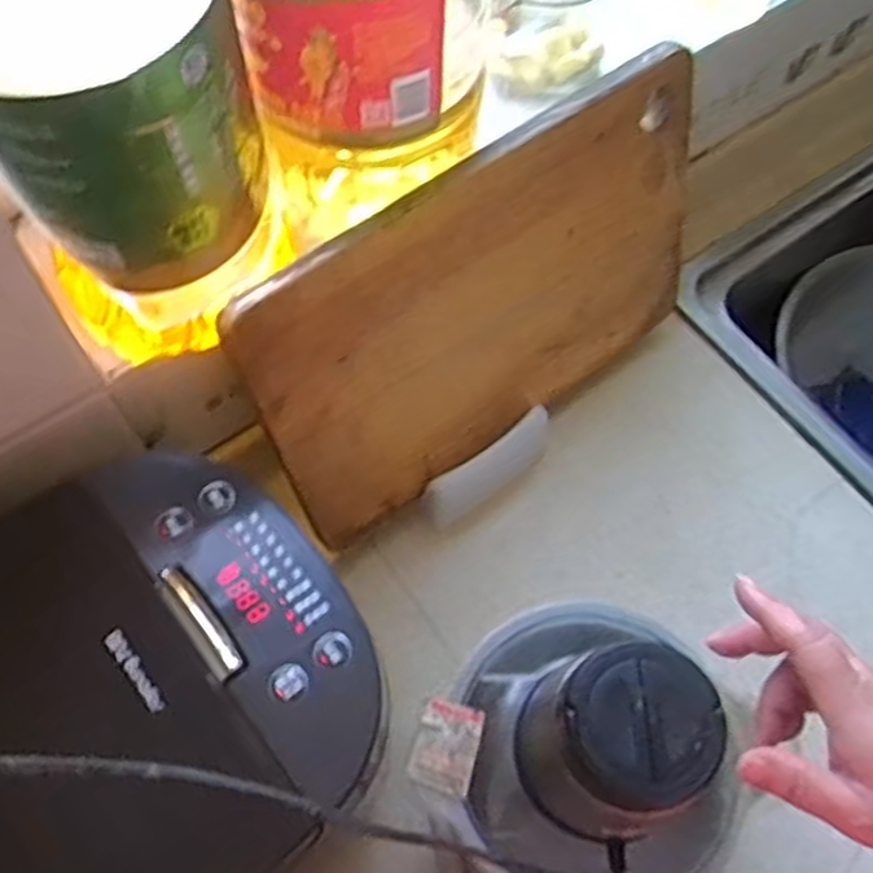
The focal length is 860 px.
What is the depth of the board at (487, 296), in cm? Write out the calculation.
Edge pixels: (227, 358), (694, 59)
True span ≈ 41.7 cm
Span in pixels = sqrt((694 - 227)^2 + (358 - 59)^2) = 555 px
Distance = focal length * true span / span in pixels = 860 * 41.7 / 555 = 64.6 cm
